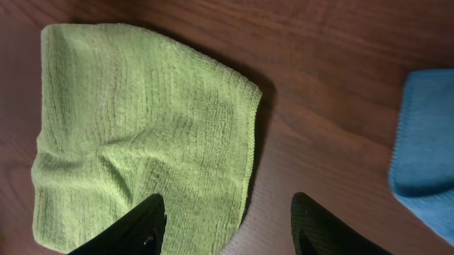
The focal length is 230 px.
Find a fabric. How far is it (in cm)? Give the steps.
Pixel: (421, 176)
Endpoints: (421, 71), (421, 219)
Size in pixels = 219 - 71 = 148 px
Real size ~ 10.0 cm
Distance = focal length * real size / size in pixels = 230 * 10.0 / 148 = 15.5 cm
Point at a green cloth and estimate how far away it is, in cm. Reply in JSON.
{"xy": [150, 108], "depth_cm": 24.0}
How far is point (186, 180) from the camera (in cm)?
22.8
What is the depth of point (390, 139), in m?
0.166
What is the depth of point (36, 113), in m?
0.309
